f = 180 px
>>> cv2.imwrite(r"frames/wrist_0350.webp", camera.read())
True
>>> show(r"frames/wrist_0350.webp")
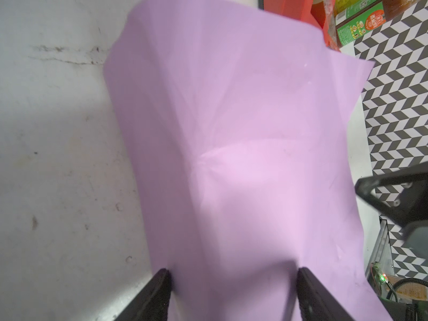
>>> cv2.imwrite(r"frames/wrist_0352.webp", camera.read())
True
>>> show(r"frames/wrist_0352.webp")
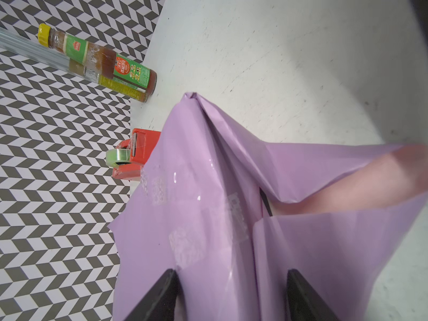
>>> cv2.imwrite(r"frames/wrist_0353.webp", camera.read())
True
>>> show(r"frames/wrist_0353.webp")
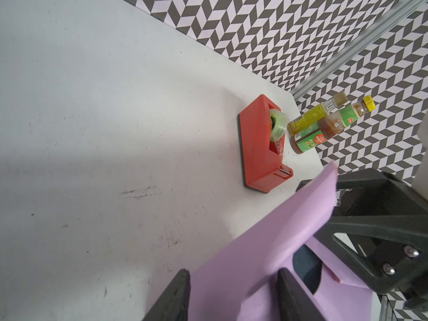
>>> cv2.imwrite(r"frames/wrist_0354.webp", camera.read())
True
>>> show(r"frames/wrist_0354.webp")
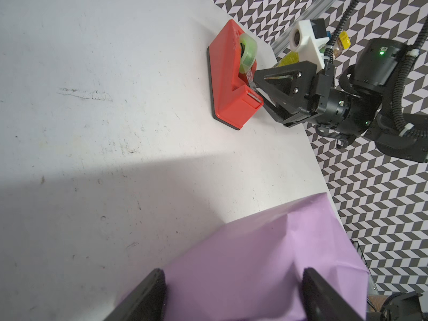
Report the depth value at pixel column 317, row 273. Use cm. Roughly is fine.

Maybe 8 centimetres.

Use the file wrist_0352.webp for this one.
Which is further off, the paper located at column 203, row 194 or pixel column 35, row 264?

Pixel column 35, row 264 is farther.

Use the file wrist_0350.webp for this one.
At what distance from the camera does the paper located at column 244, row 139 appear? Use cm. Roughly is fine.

Approximately 7 centimetres.

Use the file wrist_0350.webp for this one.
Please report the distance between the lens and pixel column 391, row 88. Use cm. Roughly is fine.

I'd estimate 50 centimetres.

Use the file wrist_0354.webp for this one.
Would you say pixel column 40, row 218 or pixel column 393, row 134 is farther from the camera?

The more distant is pixel column 393, row 134.

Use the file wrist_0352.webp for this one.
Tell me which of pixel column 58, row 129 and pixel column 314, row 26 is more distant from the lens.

The more distant is pixel column 58, row 129.

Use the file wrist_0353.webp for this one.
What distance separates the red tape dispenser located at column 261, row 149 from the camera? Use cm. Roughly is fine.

29 centimetres.

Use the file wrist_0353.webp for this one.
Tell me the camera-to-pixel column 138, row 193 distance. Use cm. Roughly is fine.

It's 20 centimetres away.

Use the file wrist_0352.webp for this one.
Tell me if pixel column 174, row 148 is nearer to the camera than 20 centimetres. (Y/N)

Y

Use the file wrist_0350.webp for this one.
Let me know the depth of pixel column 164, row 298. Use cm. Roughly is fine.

I'd estimate 8 centimetres.

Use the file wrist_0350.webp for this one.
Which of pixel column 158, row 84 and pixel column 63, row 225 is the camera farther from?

Pixel column 63, row 225 is the farther one.

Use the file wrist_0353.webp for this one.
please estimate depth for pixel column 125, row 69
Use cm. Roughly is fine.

The depth is 26 centimetres.

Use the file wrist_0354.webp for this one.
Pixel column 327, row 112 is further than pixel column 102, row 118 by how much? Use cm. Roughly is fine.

About 7 centimetres further away.

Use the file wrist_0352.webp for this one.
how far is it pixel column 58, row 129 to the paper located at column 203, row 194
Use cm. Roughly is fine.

roughly 61 centimetres

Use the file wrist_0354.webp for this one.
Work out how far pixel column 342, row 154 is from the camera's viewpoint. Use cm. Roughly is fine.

Pixel column 342, row 154 sits about 61 centimetres away.

